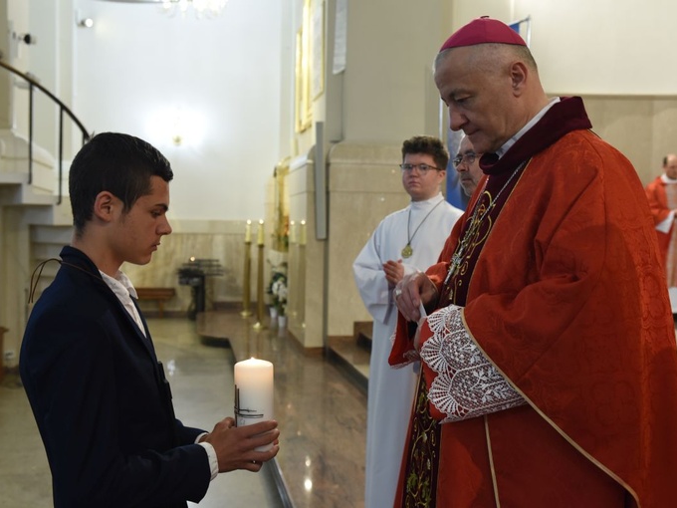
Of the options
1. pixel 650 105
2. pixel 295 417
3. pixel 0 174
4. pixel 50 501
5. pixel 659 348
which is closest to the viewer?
pixel 659 348

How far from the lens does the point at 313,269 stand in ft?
23.5

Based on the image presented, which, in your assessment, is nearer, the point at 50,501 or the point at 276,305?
the point at 50,501

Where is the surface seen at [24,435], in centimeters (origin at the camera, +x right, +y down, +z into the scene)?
(-233, 135, 522)

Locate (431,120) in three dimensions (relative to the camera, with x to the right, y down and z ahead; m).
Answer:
(0.84, -1.21, 6.29)

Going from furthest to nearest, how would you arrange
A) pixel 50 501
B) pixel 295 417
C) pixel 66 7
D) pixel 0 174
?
pixel 66 7, pixel 0 174, pixel 295 417, pixel 50 501

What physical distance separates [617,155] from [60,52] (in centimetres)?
1171

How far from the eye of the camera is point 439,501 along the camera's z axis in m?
1.48

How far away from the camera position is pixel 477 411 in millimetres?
1408

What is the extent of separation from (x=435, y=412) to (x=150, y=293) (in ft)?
34.0

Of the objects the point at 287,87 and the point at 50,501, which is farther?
the point at 287,87

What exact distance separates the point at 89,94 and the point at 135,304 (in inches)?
443

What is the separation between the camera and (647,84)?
27.5 feet

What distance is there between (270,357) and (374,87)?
2.90 meters

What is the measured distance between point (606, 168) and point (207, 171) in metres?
11.2

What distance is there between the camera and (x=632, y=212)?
4.43 ft

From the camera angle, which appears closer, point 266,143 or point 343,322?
point 343,322

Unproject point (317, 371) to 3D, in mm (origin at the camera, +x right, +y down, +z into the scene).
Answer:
(-196, 1072, 6417)

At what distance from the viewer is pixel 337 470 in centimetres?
383

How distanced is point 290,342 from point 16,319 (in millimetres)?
2898

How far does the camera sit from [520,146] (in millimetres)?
1515

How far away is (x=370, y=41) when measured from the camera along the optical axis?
6.98 m

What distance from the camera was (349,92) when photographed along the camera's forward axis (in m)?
7.04
